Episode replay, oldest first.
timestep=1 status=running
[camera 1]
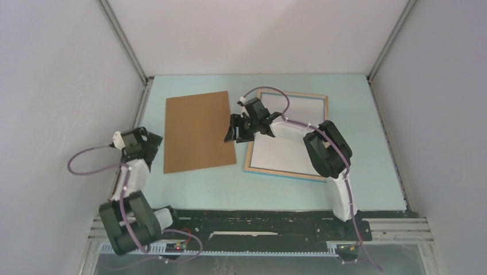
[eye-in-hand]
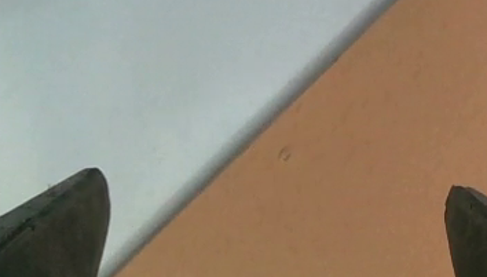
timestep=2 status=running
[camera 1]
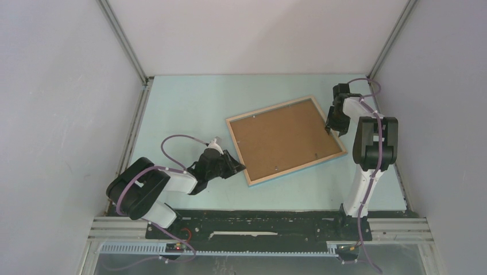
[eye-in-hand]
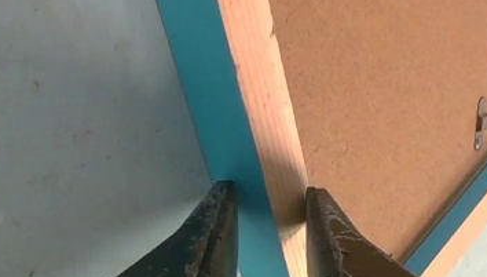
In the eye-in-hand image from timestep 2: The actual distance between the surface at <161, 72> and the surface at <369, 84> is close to 8cm.
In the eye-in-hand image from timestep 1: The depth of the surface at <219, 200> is 22cm.
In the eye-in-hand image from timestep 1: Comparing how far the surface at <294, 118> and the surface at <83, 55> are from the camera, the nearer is the surface at <83, 55>.
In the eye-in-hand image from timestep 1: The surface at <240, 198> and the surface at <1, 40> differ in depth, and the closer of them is the surface at <1, 40>.
